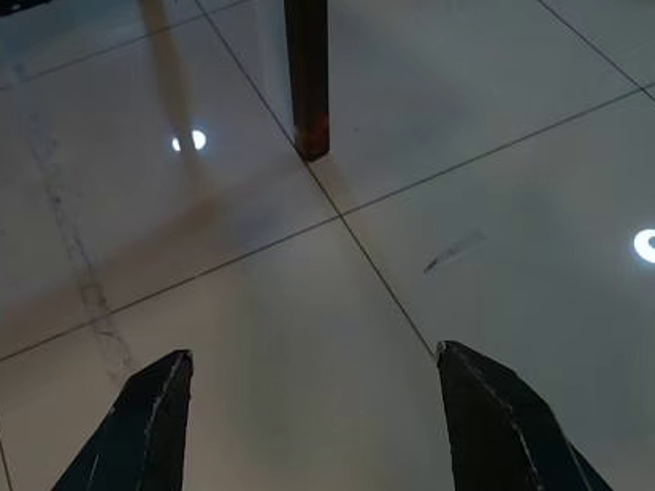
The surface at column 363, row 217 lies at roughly 38.3 inches from the camera.
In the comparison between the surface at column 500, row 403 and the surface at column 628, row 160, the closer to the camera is the surface at column 500, row 403.
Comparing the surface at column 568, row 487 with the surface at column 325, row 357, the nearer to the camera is the surface at column 568, row 487.
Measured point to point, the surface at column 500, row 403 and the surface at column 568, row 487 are 0.6 inches apart.
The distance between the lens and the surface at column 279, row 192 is 39.4 inches.
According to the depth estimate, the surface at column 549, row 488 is 3.0 inches from the camera.
